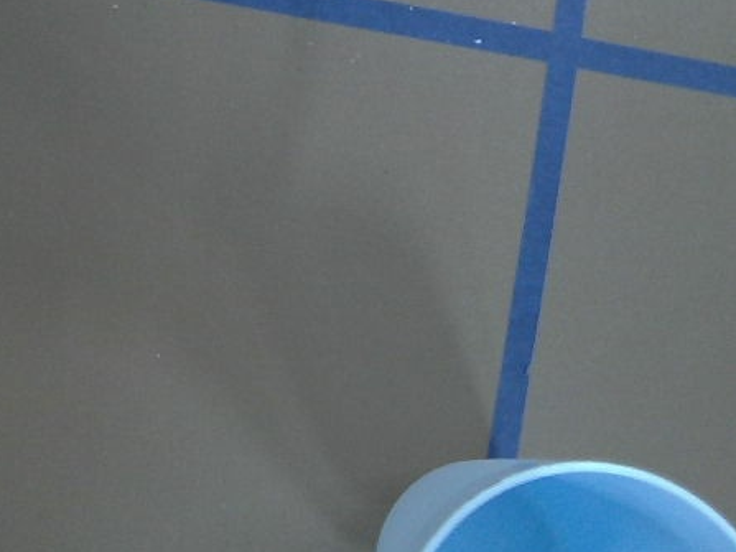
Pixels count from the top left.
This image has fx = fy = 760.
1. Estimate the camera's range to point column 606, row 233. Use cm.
25.3 cm
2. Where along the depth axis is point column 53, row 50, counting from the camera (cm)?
22.1 cm
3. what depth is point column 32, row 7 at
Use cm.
21.9 cm
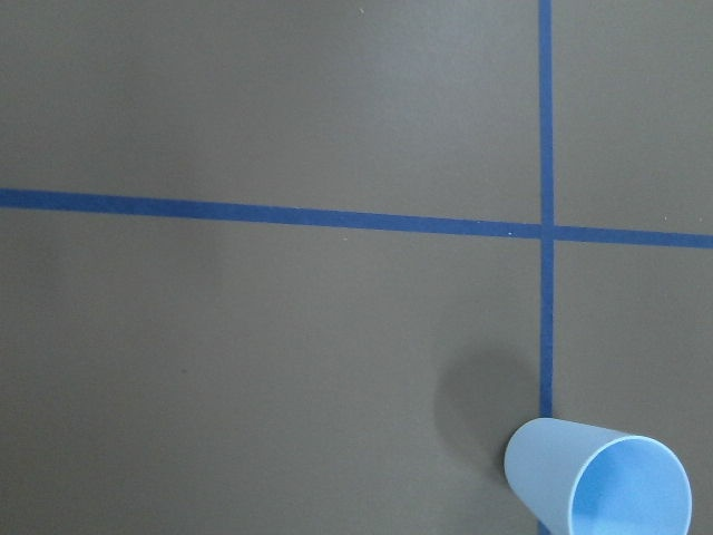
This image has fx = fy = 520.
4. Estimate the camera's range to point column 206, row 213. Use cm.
30.0 cm
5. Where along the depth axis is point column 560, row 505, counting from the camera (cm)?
26.4 cm
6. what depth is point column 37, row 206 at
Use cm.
27.8 cm
